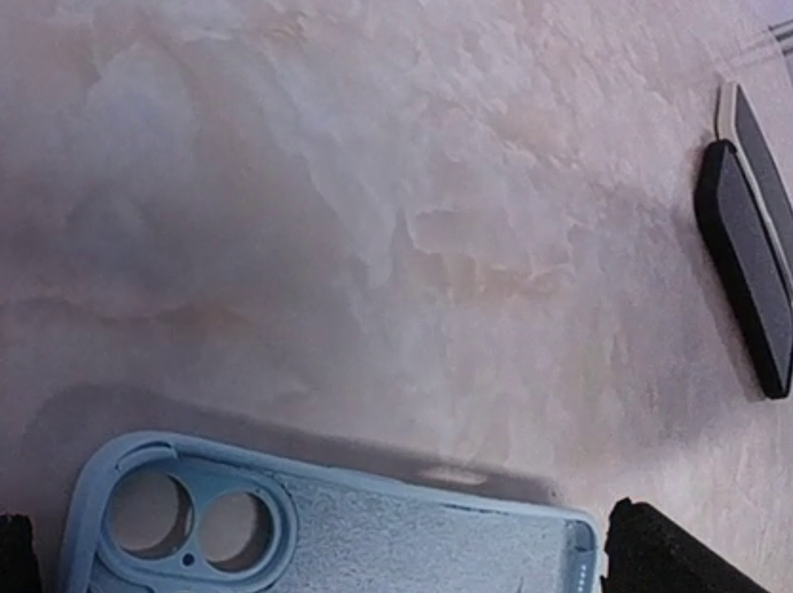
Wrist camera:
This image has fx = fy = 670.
Turn this photo upside down. Is the phone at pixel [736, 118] then to the left or right of the gripper? -> Left
To retreat from the phone, should a gripper at the image's centre head right or left in the picture? -> Left
